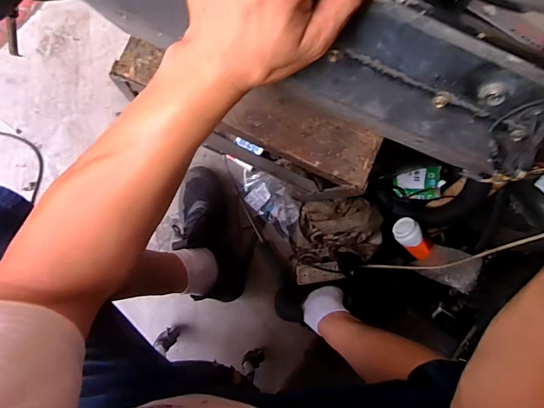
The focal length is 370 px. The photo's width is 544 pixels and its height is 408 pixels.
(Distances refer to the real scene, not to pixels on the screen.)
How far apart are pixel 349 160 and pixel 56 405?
0.398 metres

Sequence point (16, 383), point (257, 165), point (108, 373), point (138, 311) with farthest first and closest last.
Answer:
point (138, 311)
point (257, 165)
point (108, 373)
point (16, 383)

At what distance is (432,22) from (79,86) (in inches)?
29.10

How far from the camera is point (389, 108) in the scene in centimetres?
31.5

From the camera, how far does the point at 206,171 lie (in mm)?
789

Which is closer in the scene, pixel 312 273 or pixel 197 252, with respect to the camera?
pixel 197 252

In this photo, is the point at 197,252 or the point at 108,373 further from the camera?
the point at 197,252

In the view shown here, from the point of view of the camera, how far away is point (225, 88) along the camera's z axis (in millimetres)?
261

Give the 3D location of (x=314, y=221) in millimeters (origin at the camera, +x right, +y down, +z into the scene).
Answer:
(98, 39, 843)

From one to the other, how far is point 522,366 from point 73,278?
0.389 meters

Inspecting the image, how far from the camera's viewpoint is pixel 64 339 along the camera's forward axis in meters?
0.262

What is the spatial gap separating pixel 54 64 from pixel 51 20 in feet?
0.302

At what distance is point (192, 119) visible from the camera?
26.6 cm

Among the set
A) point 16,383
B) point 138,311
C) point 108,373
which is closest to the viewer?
point 16,383

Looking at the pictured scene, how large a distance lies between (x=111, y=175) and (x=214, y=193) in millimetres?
492

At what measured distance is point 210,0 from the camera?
9.24 inches

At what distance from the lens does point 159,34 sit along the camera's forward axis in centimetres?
30.9

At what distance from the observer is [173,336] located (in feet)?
2.590

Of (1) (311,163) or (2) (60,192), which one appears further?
(1) (311,163)

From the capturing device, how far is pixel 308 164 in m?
0.485

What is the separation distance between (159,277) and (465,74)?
1.629 ft

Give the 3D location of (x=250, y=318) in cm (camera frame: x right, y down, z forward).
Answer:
(-5.0, 26.7, 86.3)

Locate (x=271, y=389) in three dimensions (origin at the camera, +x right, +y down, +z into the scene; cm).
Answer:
(-0.2, 42.9, 85.1)
